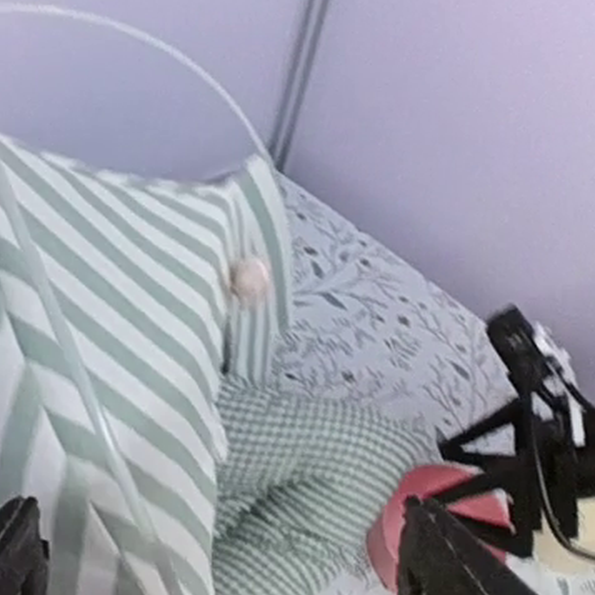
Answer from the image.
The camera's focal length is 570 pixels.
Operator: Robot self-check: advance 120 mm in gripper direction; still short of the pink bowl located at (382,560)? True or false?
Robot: True
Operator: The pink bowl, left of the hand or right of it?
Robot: I'd say right.
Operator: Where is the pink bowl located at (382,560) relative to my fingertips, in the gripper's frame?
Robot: Move 130 mm to the right, 316 mm down and 188 mm forward.
